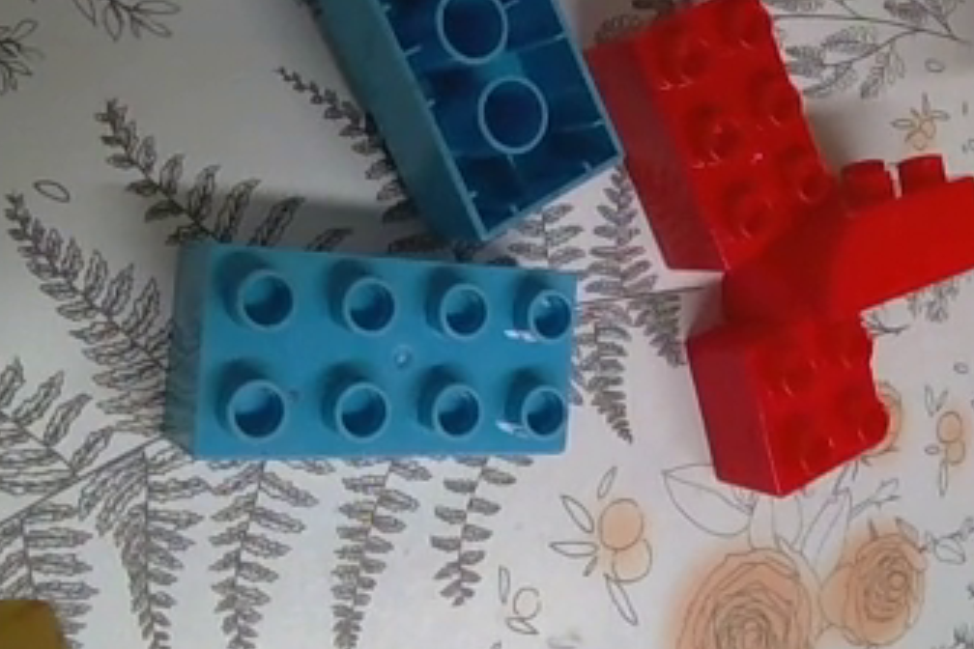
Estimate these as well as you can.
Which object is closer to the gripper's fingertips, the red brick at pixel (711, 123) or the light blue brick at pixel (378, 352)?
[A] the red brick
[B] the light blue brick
B
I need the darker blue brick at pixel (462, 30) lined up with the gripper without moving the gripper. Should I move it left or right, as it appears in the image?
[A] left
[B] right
B
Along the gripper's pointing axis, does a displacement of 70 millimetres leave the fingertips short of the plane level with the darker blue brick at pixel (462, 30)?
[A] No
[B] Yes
B
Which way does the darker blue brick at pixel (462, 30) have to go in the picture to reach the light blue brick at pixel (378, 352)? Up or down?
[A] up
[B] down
B
